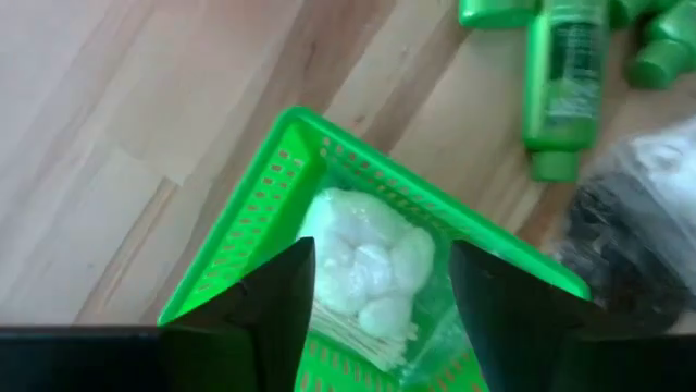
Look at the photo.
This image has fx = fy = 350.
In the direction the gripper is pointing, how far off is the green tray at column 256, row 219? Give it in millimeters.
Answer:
61 mm
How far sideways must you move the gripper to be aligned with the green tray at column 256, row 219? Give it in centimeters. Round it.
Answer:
left by 6 cm
